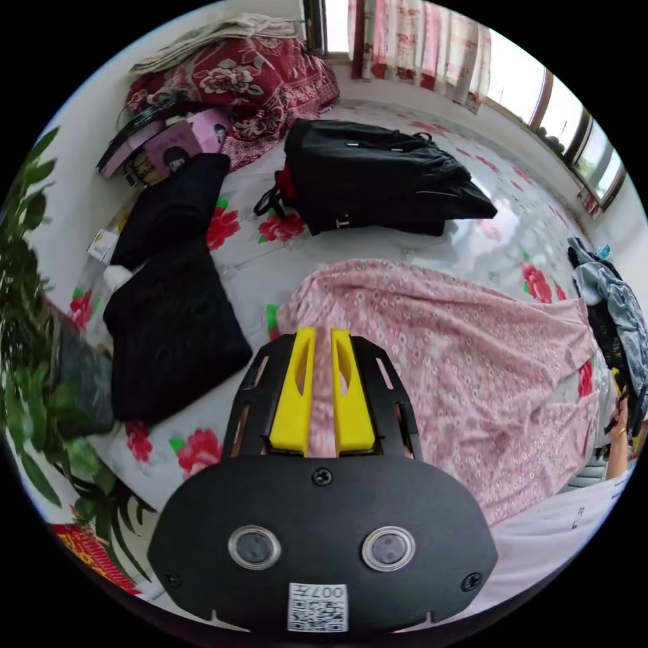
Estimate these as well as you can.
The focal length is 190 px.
### Which lies at the greater depth: pixel column 198, row 198 or pixel column 179, row 337? Tell me briefly.
Pixel column 198, row 198 is the more distant one.

### What depth does the camera see pixel column 416, row 244 at? A rough figure will do. Tell me briefly.
Around 29 centimeters.

### Compute the depth of pixel column 450, row 191 in camera coordinates. A rough figure will do. Tell me briefly.
About 22 centimeters from the camera.

